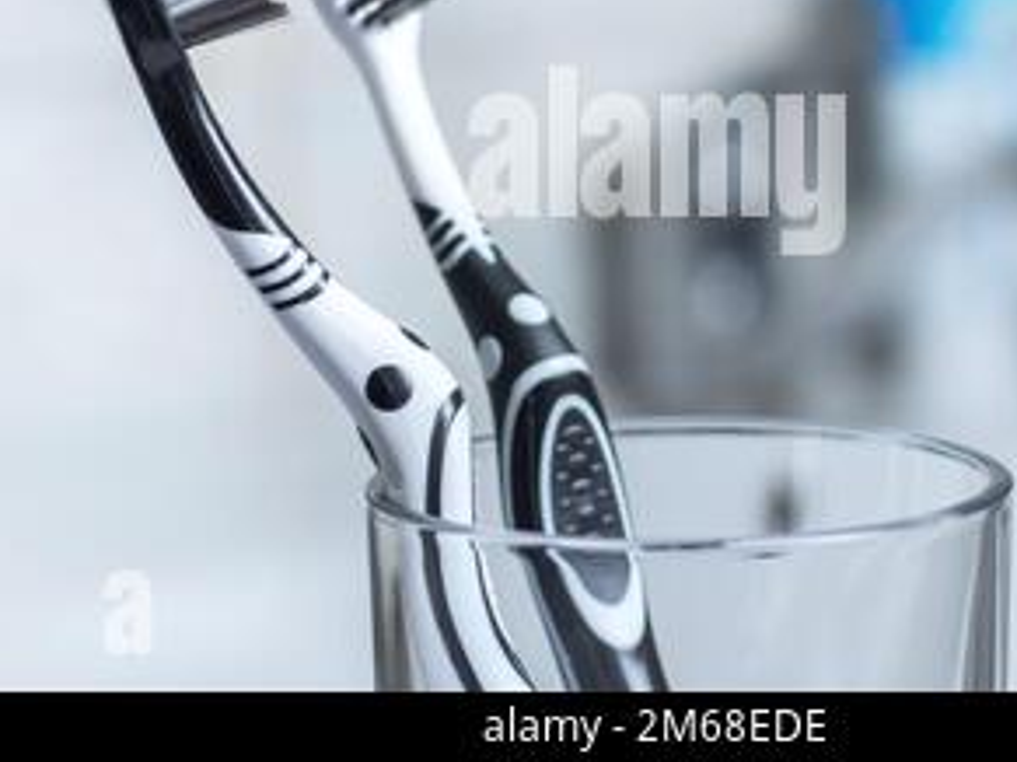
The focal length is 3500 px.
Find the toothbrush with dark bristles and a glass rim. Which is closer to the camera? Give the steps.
Toothbrush with dark bristles: at (501, 312), depth ≈ 41.2 cm
Glass rim: at (739, 543), depth ≈ 37.4 cm
Depths: 37.4 < 41.2
Closer: glass rim
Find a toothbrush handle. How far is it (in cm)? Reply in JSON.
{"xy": [557, 473], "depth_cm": 40.5}
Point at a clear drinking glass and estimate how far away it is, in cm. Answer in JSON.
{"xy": [760, 561], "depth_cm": 37.5}
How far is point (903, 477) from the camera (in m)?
0.416
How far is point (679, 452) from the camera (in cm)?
42.6
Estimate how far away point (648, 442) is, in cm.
42.6
